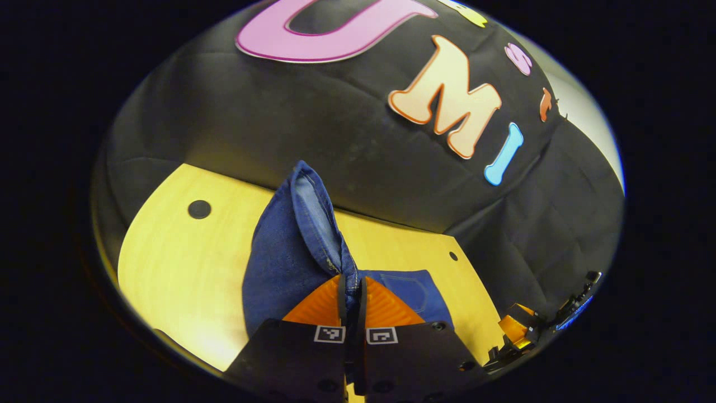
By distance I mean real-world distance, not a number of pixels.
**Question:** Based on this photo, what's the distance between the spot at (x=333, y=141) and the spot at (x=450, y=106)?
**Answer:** 26.6 cm.

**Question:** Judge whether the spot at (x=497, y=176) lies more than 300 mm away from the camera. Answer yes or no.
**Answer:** Yes.

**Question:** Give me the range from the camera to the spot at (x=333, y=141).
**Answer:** 32.0 cm.

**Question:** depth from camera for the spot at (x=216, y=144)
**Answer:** 26.4 cm.

